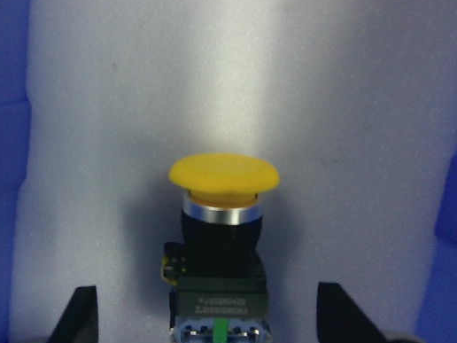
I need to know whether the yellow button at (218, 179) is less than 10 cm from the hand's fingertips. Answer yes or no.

yes

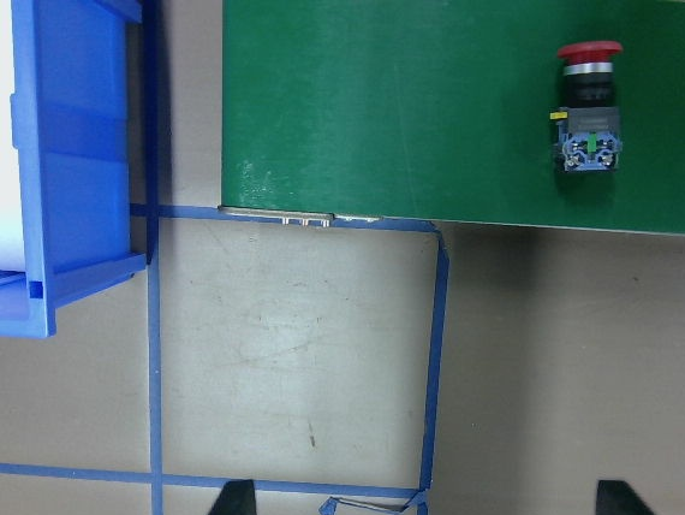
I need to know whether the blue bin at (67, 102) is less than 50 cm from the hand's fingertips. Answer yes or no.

yes

